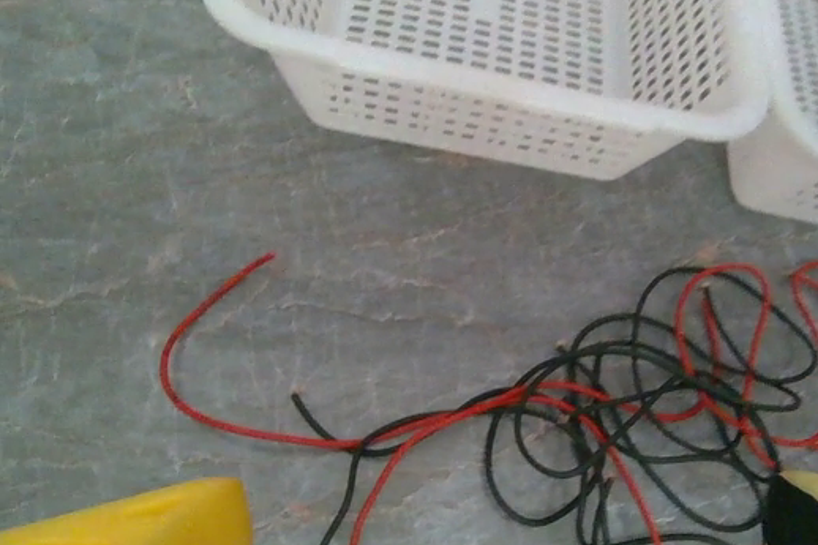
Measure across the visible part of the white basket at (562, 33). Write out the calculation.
Real size ≈ 25.1 cm
Opposite edges: (237, 37), (763, 37)
Size in pixels = 763 - 237 = 526 px
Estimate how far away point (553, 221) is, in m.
0.368
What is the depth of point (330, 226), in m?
0.336
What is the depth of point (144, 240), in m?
0.311
